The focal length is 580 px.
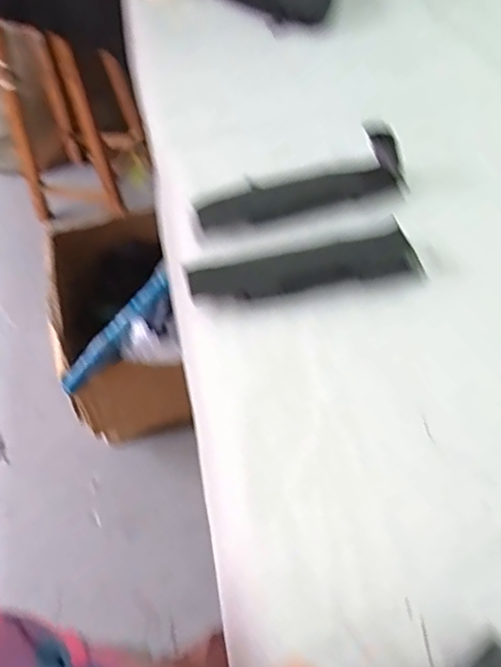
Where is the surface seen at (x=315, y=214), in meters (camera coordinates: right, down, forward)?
(0.059, -0.110, 0.536)

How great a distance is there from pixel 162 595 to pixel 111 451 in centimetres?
30.2

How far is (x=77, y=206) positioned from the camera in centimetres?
153.2

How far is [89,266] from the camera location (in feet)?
4.044

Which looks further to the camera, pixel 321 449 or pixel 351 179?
pixel 351 179

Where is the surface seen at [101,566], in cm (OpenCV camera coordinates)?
(-28.5, 44.6, 110.7)

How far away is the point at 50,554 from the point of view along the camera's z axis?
1.113 metres

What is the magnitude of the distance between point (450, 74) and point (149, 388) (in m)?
0.736

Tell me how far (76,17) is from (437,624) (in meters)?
1.519

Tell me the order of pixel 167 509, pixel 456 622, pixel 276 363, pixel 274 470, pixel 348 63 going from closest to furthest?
pixel 456 622 → pixel 274 470 → pixel 276 363 → pixel 348 63 → pixel 167 509

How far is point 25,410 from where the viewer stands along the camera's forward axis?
1.293 m

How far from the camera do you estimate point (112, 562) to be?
111.1cm

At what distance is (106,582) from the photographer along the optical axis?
3.599ft

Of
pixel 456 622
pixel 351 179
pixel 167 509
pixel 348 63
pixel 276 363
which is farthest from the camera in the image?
pixel 167 509

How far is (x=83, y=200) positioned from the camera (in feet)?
4.989

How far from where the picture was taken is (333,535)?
14.97 inches

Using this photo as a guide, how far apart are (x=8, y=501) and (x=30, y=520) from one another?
0.211 ft

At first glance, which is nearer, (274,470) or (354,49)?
(274,470)

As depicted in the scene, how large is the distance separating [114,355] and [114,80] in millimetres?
572

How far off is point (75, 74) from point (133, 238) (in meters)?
0.407

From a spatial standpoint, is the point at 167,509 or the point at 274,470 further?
the point at 167,509

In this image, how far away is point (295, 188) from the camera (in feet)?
1.818

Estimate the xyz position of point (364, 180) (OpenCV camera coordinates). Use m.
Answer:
(0.110, -0.147, 0.562)
